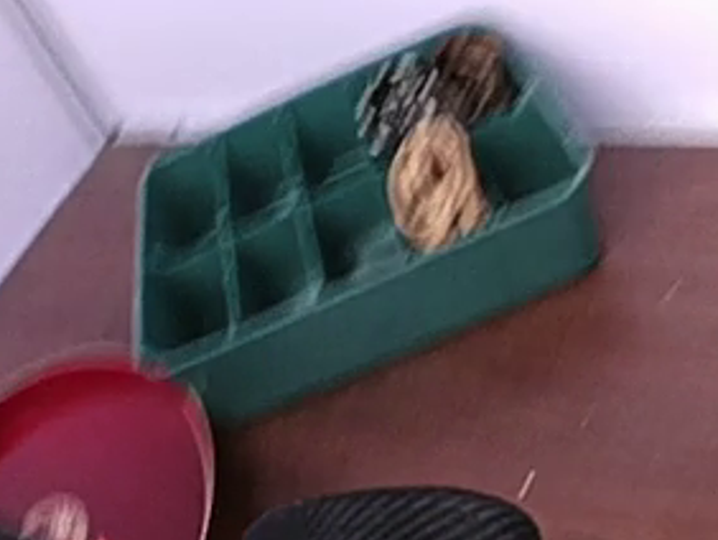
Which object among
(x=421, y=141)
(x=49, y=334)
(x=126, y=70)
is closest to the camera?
(x=421, y=141)

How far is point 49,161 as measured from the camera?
954 millimetres

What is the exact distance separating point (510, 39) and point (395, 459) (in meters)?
0.323

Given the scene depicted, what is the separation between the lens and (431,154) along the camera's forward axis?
1.897 feet

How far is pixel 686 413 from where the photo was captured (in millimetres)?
459

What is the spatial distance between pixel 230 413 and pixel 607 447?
239mm

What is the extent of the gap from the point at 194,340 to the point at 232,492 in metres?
0.135

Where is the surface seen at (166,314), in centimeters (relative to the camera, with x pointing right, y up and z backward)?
(-13.9, -3.3, -61.6)

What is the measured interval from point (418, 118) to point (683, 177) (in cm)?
19.8

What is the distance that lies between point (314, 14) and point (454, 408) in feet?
1.163

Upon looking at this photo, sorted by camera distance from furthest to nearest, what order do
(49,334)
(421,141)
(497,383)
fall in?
(49,334) > (421,141) > (497,383)

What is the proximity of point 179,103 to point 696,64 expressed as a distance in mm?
519

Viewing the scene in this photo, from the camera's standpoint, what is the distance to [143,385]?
0.606 meters

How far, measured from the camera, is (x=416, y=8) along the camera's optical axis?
0.646 meters

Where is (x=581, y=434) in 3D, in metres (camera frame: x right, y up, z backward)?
(0.126, -0.095, -0.480)

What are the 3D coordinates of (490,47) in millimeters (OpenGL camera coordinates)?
(97, 166, -625)

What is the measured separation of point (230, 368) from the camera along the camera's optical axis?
51.8 centimetres

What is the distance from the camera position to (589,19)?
585 mm

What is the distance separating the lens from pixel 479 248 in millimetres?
497

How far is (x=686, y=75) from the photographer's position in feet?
1.910

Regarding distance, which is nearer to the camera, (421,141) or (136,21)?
(421,141)

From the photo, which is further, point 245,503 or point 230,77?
point 230,77

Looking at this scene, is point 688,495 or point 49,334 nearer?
point 688,495
